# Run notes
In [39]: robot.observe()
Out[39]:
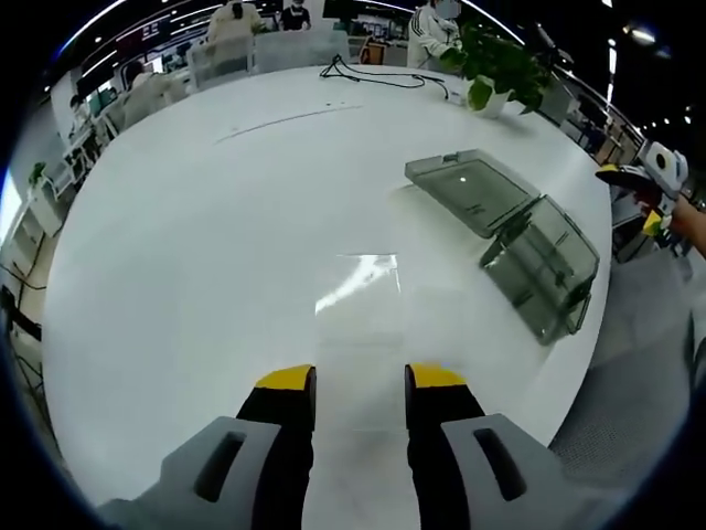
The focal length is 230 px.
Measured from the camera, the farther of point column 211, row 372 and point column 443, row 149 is point column 443, row 149.
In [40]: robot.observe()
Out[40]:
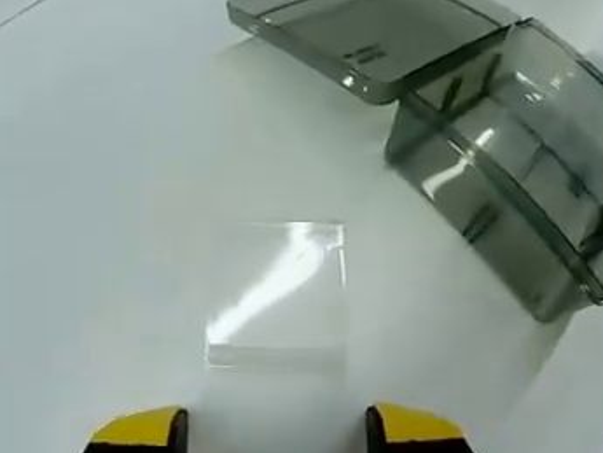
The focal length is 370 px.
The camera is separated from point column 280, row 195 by 15.8 centimeters.
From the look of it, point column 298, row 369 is 12.5 centimeters from the camera.
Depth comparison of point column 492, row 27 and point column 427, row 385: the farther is point column 492, row 27.
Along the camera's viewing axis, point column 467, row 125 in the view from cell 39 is 42.7 centimeters out.
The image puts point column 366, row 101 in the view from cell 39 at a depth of 42.6 centimeters.
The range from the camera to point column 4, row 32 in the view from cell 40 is 23.6 centimeters.
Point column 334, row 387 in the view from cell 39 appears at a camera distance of 13.6 centimeters.
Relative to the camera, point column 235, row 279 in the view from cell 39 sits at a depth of 17.1 centimeters.
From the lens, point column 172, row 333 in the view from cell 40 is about 12.8 centimeters away.
